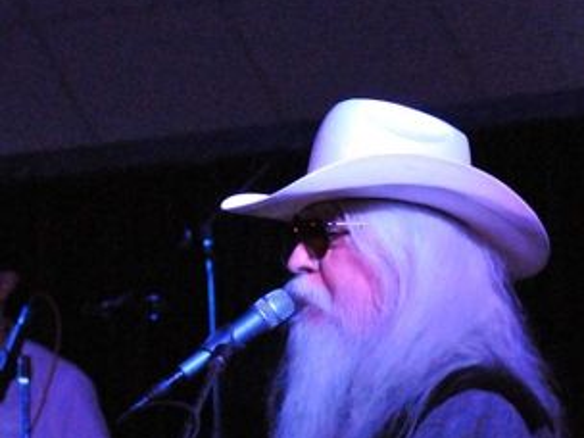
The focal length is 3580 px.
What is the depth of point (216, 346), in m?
5.838
